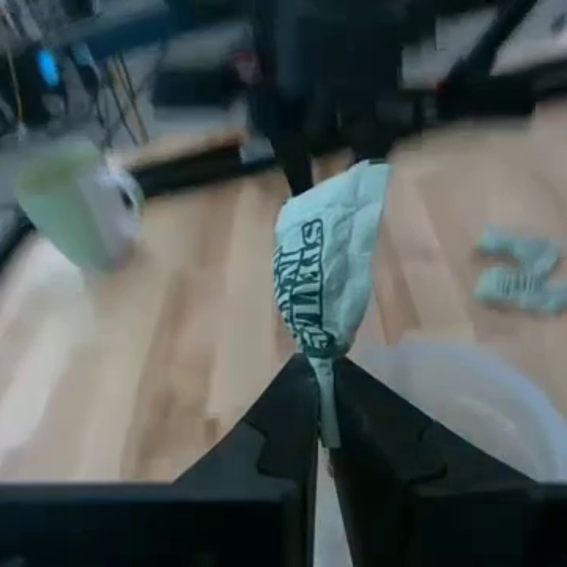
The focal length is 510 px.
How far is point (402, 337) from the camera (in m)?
0.33
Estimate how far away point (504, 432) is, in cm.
26.0
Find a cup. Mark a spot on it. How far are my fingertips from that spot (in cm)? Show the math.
Where the fingertips would meet: pixel (322, 378), depth ~ 11.0 cm
Cup: pixel (76, 189), depth ~ 44.4 cm
Forward = object depth - fingertip depth = 44.4 - 11.0 = 33.4 cm
Right of the fingertips ~ -18.3 cm
Down from the fingertips ~ -10.6 cm
Straight-line distance = sqrt(forward**2 + right**2 + down**2) = sqrt(33.4**2 + (-18.3)**2 + (-10.6)**2) = 39.5 cm
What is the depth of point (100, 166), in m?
0.46
